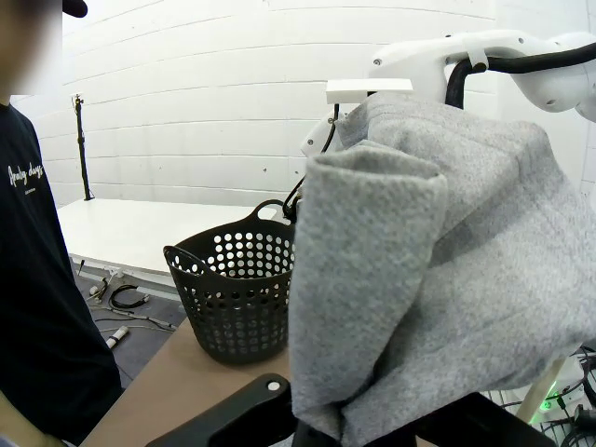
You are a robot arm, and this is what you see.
Operator: Checking: how far is the basket at pixel (234, 289) from my camera right now in m? Digits only.
Robot: 0.49
Operator: Checking: how far is the point at (114, 112) from my camera right now in m? Digits only.
Robot: 1.85
Operator: Checking: how far is the point at (227, 86) from my camera right now in m? Digits only.
Robot: 1.68
Operator: Checking: how far is the point at (334, 360) from my camera right now in m? Digits only.
Robot: 0.07
Operator: Checking: how far is the point at (321, 382) from my camera right now in m? Digits only.
Robot: 0.08
Operator: Checking: how far is the point at (131, 21) from my camera right now in m? Digits only.
Robot: 1.63
